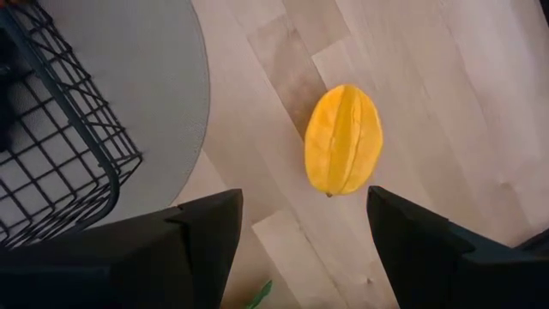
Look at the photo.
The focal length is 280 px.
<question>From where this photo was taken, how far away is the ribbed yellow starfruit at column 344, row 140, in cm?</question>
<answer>Roughly 24cm from the viewpoint.</answer>
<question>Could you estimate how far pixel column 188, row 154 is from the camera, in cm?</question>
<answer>It's 28cm away.</answer>
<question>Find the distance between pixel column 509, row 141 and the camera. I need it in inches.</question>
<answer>Around 12in.</answer>
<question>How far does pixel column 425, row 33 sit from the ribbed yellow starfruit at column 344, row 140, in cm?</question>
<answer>Around 15cm, point to point.</answer>
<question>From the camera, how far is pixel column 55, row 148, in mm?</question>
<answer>269mm, roughly.</answer>
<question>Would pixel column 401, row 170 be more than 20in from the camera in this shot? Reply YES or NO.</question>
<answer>NO</answer>
